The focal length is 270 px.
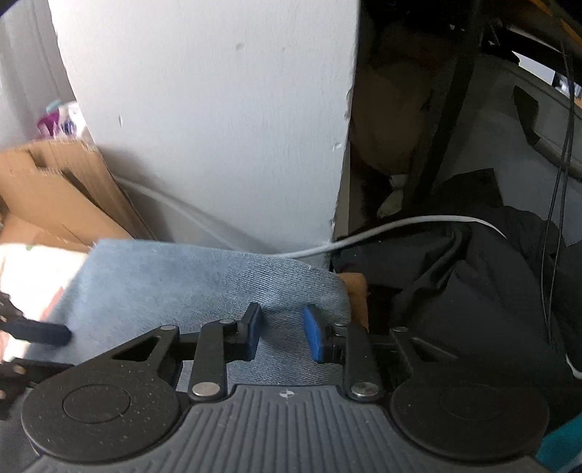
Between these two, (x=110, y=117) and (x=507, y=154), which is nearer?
(x=110, y=117)

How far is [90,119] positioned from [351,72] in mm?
232

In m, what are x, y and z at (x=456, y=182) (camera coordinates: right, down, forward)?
(0.225, -0.089, 0.312)

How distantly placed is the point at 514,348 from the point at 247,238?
272mm

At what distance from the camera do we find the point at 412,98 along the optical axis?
33.7cm

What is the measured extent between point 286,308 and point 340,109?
0.426 feet

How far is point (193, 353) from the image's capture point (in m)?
0.085

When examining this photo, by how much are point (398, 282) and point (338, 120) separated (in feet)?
0.485

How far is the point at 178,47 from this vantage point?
0.435 ft

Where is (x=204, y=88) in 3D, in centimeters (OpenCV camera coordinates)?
(-6.0, -11.1, 15.8)

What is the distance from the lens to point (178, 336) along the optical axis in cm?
8.5

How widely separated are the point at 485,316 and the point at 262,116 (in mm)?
231

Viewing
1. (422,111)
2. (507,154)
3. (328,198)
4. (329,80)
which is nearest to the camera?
(329,80)

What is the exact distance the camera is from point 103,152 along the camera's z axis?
212mm

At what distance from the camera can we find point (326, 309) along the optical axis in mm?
157

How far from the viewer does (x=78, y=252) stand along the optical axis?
366 millimetres

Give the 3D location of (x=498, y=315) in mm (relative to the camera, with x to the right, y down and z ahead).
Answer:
(168, 55, 167)

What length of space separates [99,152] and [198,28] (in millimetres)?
146

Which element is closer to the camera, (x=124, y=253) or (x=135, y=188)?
(x=124, y=253)

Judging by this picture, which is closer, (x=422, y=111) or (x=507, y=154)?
(x=507, y=154)

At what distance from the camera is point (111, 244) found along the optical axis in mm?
183

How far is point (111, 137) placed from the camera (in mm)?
199

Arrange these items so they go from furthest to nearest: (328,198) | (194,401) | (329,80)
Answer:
1. (328,198)
2. (329,80)
3. (194,401)
